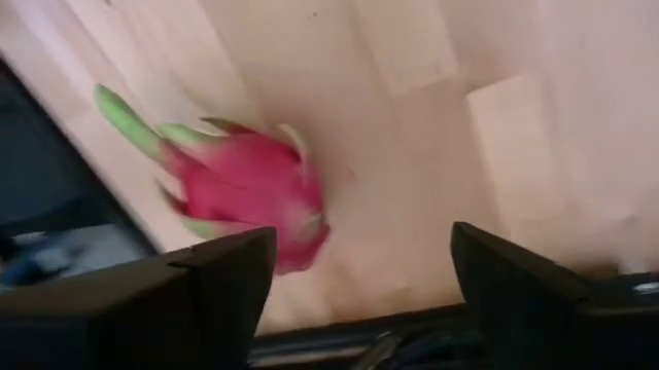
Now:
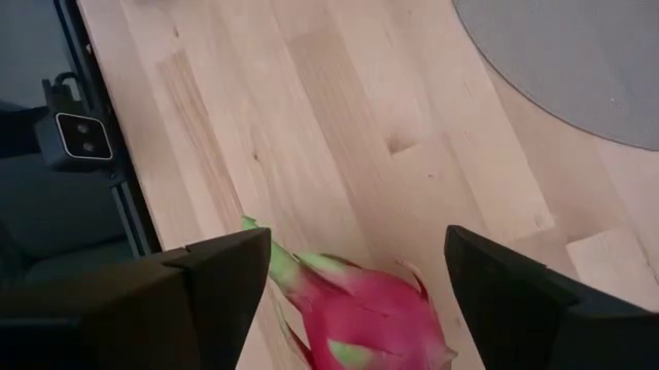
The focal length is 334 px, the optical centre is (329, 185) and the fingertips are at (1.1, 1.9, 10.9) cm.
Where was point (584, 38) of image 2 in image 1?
out of view
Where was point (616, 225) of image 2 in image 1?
[525, 71]
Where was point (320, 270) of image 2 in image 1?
[180, 145]
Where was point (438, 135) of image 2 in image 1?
out of view
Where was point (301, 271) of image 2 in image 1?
[165, 145]
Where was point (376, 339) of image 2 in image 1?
[230, 210]
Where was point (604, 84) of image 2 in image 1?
out of view
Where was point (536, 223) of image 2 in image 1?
[437, 70]
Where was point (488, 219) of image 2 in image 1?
[382, 64]
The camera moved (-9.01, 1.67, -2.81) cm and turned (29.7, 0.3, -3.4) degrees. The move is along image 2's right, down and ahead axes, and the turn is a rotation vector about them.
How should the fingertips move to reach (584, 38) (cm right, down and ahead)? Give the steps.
Match in image 1: out of view, so can't triangulate
Estimated depth ≈ 24.9 cm
Right of the camera ≈ 19.3 cm
Down from the camera ≈ -11.1 cm
Offset = (right, down, depth) - fingertips = (19.3, -11.1, 24.9) - (1.1, 1.9, 10.9) = (18.2, -13.0, 14.0) cm
Between the fingers? no
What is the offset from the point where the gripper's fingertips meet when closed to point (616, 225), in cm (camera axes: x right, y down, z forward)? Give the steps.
Match in image 1: (525, 71)
Lens distortion: small
With the camera's turn undone = (525, 71) rotated by (-29.7, -0.3, 3.4) degrees = (518, 260)
Parallax in x = 518 - 616 = -98 px
Pixels from centre = 518 - 329 = 189 px
Depth = (focal length · move right - pixels from centre · move ahead) / parallax = (334 · (-9.01) - 189 · (-2.81)) / (-98) = (-3009.34 - (-531.09)) / (-98) = -2478.25 / (-98) = 25.3 cm
Right of the camera ≈ 22.0 cm
Down from the camera ≈ 3.1 cm
Offset = (right, down, depth) - fingertips = (22.0, 3.1, 25.3) - (1.1, 1.9, 10.9) = (20.9, 1.2, 14.4) cm
Between the fingers? no
